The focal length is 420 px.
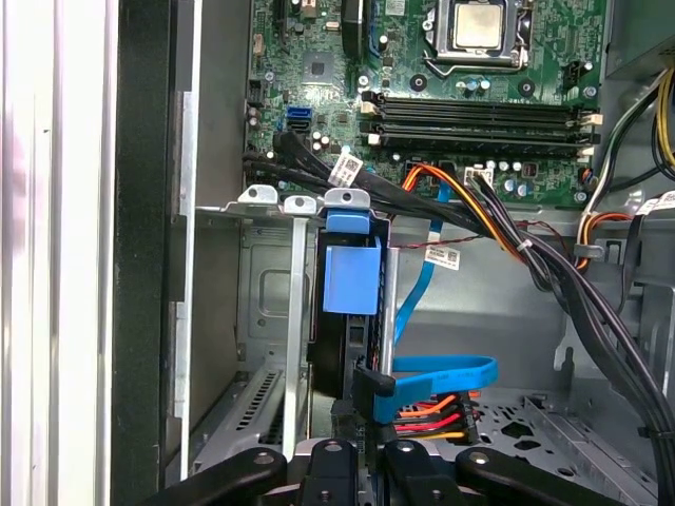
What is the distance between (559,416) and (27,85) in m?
0.474

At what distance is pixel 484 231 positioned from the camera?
0.828ft

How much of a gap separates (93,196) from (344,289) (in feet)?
0.859

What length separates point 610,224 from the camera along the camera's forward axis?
0.263 metres

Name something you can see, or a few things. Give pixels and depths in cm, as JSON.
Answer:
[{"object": "green motherboard", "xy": [497, 116], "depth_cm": 28.6}]

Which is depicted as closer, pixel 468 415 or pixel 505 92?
pixel 468 415

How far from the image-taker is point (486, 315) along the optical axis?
32.2 centimetres

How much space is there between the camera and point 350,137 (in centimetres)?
29.8

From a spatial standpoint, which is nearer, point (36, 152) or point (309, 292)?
point (309, 292)

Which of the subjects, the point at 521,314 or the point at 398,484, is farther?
the point at 521,314

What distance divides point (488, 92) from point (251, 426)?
26.7 cm

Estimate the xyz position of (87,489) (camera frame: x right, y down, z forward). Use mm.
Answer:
(-207, 192, 344)

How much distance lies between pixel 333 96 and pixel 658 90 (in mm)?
220

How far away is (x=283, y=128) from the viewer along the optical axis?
0.982ft

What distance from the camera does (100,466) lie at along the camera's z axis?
0.343 m

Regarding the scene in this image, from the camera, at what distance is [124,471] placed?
0.507 ft

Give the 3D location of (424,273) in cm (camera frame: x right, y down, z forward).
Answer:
(5.5, 0.9, 25.8)

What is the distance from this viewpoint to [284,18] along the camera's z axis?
0.293 metres
